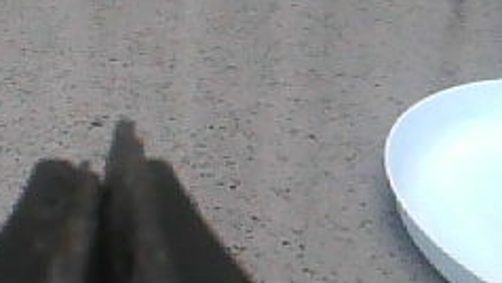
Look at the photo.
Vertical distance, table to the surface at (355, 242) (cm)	0.0
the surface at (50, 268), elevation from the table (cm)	18.4
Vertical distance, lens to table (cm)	24.2
